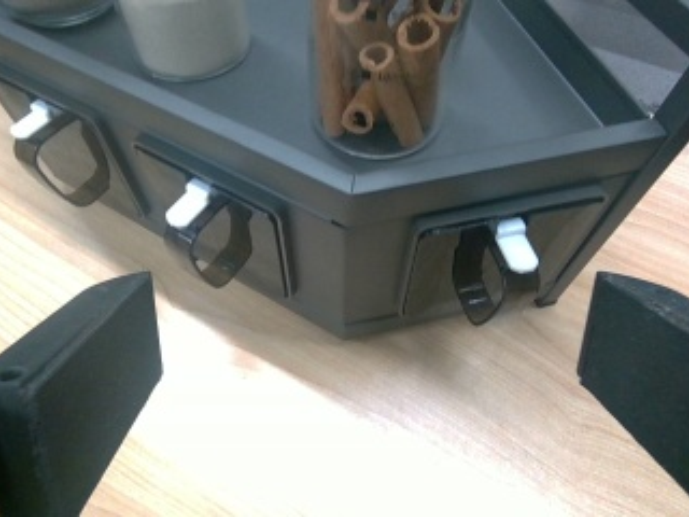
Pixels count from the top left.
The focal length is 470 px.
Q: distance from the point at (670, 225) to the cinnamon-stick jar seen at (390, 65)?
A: 0.260m
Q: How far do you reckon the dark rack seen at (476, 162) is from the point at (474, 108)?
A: 0.054m
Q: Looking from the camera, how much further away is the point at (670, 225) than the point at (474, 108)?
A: 0.111m
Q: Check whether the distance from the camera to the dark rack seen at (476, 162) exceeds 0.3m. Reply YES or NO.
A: NO
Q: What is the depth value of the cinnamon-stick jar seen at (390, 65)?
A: 0.150m
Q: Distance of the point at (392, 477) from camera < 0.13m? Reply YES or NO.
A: NO
